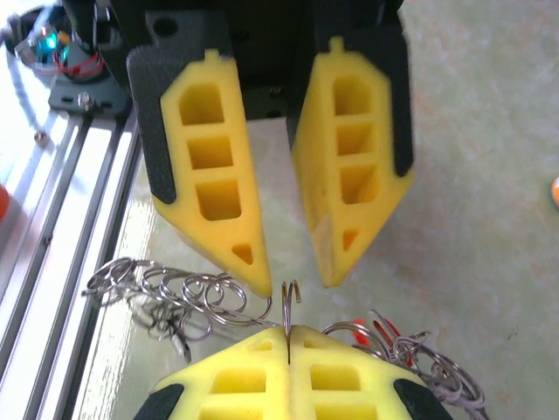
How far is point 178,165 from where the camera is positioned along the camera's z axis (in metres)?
0.085

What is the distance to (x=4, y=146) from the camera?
29.5cm

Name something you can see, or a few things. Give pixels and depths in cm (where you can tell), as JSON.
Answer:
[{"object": "small metal split ring", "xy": [288, 298]}, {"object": "red tag", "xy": [384, 336], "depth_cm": 26.6}]

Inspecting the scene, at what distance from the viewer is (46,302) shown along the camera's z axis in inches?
9.91

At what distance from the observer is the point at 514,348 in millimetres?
283

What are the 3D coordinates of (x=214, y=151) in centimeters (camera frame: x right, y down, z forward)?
(-1.8, -1.6, 9.1)

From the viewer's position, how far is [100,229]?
27.9cm

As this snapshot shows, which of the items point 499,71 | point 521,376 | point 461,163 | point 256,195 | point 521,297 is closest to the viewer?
point 256,195

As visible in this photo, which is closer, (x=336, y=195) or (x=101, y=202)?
(x=336, y=195)

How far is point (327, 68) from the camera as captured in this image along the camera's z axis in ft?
0.293

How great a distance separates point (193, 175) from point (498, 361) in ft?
1.005

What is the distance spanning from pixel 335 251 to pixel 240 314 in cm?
19.0

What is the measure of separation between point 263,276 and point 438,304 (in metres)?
0.251

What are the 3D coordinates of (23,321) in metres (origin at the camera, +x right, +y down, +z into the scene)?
(-0.188, 0.080, 0.244)

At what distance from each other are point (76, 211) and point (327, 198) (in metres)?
0.264

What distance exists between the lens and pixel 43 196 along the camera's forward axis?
0.924 ft

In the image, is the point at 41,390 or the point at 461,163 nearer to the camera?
the point at 41,390

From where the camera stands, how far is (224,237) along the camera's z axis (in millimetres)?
87
